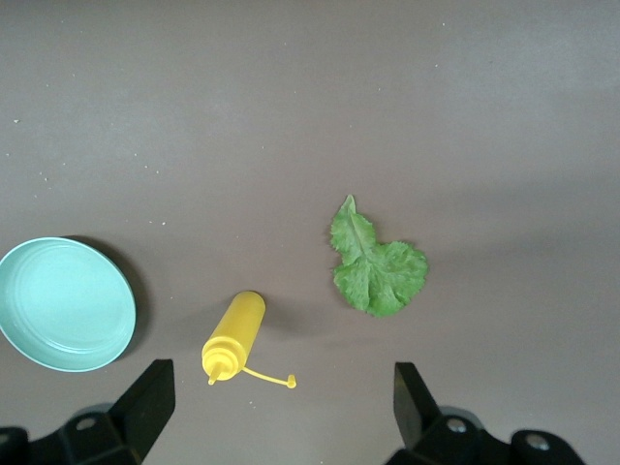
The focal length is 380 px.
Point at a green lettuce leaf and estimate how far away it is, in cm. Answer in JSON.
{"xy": [380, 276], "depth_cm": 50.3}
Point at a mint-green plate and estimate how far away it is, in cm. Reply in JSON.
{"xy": [68, 305], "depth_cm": 53.0}
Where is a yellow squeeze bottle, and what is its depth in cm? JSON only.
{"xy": [227, 349], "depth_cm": 38.3}
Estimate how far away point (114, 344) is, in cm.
53.2
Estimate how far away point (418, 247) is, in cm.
50.4
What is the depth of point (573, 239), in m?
0.496
